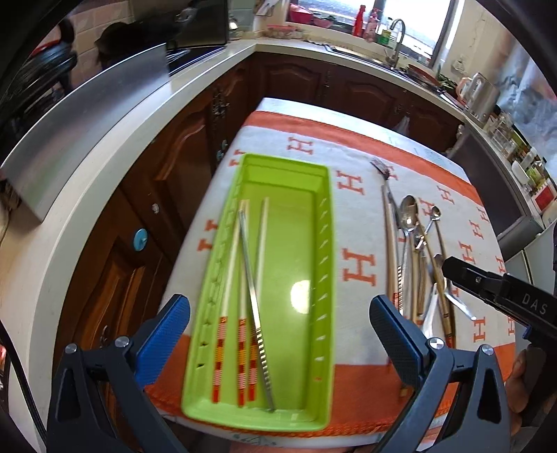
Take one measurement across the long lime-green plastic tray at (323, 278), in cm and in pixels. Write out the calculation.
Actual size: about 11.9 cm
Opposite edges: (201, 287), (335, 299)
Apparent size = sqrt((335 - 201)^2 + (299 - 287)^2) = 135 px
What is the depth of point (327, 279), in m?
0.20
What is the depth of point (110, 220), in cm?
22.6
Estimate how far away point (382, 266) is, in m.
0.26
